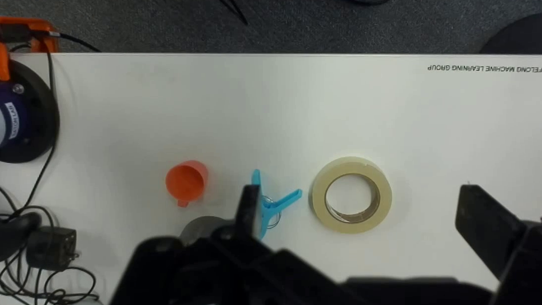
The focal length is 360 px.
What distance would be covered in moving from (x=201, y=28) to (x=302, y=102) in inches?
34.30

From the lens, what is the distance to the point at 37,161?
58.4 cm

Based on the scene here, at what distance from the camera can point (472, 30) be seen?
3.940 ft

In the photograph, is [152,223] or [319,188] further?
[152,223]

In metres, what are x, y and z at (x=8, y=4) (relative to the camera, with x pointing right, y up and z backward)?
(-0.903, 0.509, -1.294)

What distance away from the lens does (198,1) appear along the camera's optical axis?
1.242m

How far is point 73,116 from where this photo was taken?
0.557 meters

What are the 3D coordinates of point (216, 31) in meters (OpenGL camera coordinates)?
(-0.187, 0.418, -1.266)

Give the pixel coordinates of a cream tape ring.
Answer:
(322, 203)

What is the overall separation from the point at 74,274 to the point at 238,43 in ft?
2.912

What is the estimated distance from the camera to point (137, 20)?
1274 millimetres

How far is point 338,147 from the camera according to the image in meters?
0.540

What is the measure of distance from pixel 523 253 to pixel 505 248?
0.031 metres

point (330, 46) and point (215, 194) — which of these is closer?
point (215, 194)

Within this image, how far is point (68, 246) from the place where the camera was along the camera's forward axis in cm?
60.0

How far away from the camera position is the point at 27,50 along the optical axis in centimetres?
55.6

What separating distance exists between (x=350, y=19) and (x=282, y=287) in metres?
1.261

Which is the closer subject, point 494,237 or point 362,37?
point 494,237
